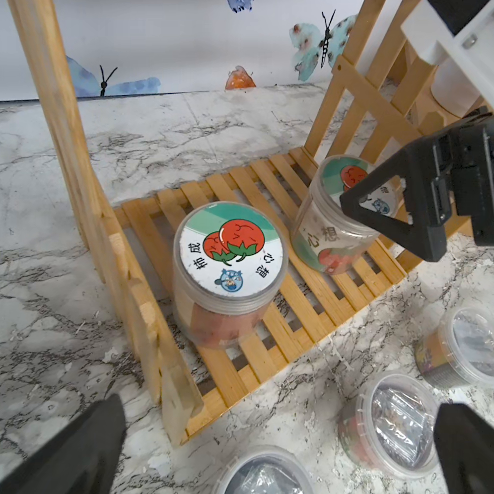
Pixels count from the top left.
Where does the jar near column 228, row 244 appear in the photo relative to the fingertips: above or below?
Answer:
above
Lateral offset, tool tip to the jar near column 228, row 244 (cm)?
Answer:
3.5 cm left
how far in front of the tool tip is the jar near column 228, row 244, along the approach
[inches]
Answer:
5.8 in
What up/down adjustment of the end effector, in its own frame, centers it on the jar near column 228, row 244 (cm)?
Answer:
3.0 cm down
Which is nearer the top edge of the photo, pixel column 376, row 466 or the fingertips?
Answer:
the fingertips
